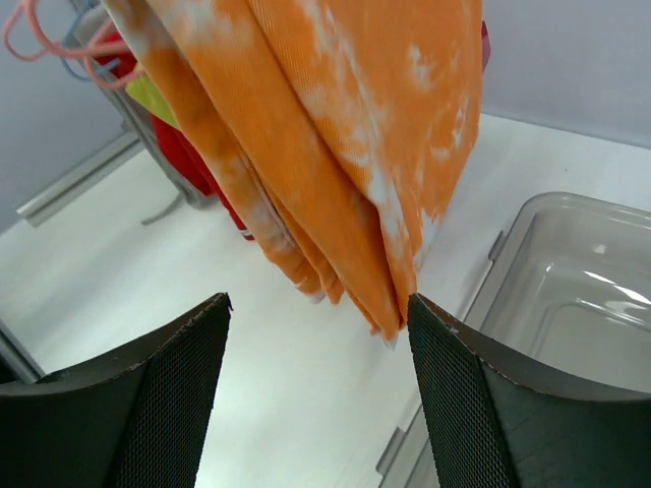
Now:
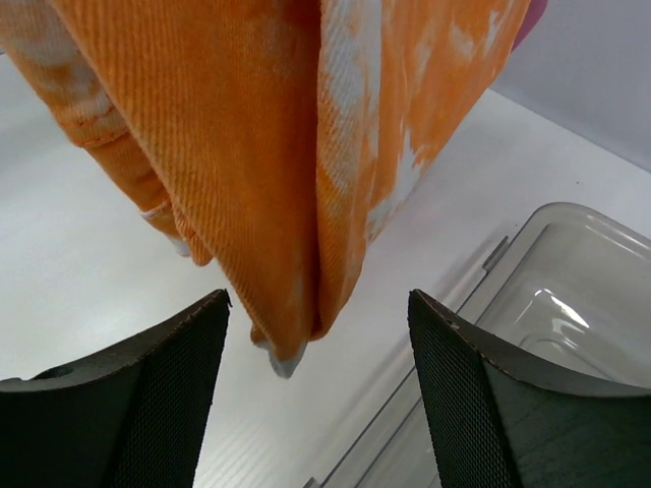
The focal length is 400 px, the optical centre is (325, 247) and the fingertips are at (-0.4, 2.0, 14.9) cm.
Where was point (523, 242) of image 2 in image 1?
[519, 232]
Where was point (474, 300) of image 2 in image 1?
[488, 284]
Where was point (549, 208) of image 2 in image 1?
[533, 201]
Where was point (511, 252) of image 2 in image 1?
[510, 242]
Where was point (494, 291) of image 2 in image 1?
[503, 275]
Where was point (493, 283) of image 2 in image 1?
[501, 269]
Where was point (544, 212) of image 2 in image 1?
[530, 205]
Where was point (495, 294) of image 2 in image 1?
[504, 278]
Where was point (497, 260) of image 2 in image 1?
[500, 250]
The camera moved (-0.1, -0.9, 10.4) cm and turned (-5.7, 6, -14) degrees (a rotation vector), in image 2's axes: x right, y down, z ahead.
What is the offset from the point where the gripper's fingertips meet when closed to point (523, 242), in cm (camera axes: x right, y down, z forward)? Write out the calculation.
In image 1: (519, 232)
Lens distortion: small
Without the rotation = (519, 232) rotated by (5.7, -6, 14) degrees = (473, 234)
Parallax in x = 473 - 523 = -50 px
Pixels from centre = 473 - 325 = 148 px
Depth = (focal length * move right - pixels from centre * move ahead) / parallax = (400 * (-0.1) - 148 * 10.4) / (-50) = (-40 - 1539.2) / (-50) = -1579.2 / (-50) = 31.6 cm
Right of the camera: about 15.8 cm
Down from the camera: about -0.4 cm
From the fingertips = (right, down, depth) - fingertips = (15.8, -0.4, 31.6) - (-0.4, 2.0, 14.9) = (16.2, -2.4, 16.7) cm
Between the fingers? no
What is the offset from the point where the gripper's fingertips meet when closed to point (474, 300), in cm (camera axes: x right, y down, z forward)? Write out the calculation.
In image 1: (488, 284)
Lens distortion: small
Without the rotation = (488, 284) rotated by (5.7, -6, 14) degrees = (432, 276)
Parallax in x = 432 - 474 = -42 px
Pixels from centre = 432 - 325 = 107 px
Depth = (focal length * move right - pixels from centre * move ahead) / parallax = (400 * (-0.1) - 107 * 10.4) / (-42) = (-40 - 1112.8) / (-42) = -1152.8 / (-42) = 27.4 cm
Right of the camera = (x - centre x) * depth / focal length = (474 - 325) * 27.4 / 400 = 10.2 cm
Down from the camera = (y - centre y) * depth / focal length = (300 - 247) * 27.4 / 400 = 3.6 cm
From the fingertips = (right, down, depth) - fingertips = (10.2, 3.6, 27.4) - (-0.4, 2.0, 14.9) = (10.6, 1.6, 12.5) cm
Between the fingers? no
